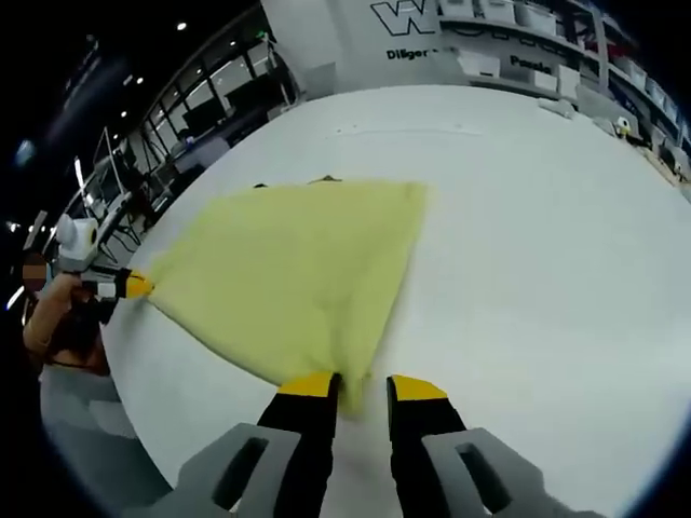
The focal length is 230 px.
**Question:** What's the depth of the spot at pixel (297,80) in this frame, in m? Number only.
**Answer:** 1.666

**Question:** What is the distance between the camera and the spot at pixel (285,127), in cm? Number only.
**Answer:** 56.9

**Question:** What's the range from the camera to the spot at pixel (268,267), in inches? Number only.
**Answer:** 7.3

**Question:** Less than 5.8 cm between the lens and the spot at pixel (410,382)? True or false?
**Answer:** false

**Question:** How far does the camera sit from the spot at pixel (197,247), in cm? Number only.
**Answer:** 24.4

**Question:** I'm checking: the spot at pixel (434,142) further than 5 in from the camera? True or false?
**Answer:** true

